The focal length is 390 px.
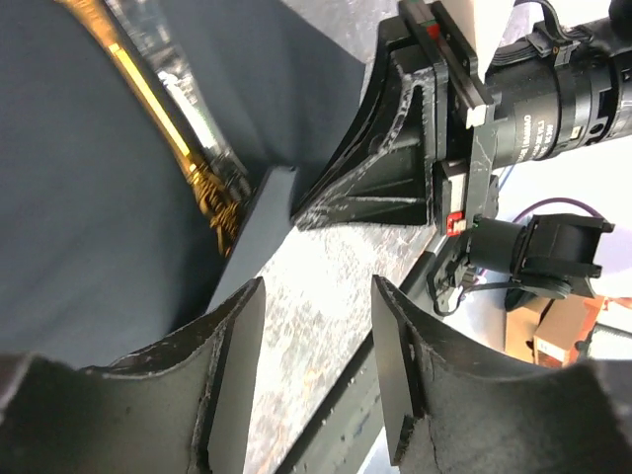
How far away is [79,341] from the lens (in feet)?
0.536

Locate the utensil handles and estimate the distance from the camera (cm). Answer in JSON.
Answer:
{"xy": [149, 92], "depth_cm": 16.1}

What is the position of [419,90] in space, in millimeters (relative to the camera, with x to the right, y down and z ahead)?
(39, -59, 154)

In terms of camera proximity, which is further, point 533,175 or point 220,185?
point 533,175

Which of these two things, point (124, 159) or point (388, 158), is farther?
point (388, 158)

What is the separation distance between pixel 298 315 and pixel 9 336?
167mm

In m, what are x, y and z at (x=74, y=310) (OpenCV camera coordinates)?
(-0.103, 0.030, 0.159)

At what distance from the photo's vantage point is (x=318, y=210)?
228 millimetres

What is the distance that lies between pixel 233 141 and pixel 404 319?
14.0 cm

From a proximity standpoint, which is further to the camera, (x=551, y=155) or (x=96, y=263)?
(x=551, y=155)

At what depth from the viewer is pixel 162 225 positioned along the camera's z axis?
18.1cm

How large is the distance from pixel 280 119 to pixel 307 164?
0.036 m

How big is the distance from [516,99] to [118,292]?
0.641 feet

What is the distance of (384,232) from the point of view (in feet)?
1.125

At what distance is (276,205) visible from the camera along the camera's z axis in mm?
223

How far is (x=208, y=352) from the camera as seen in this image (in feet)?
0.266

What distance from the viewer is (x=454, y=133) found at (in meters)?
0.179

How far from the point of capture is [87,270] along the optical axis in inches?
6.29
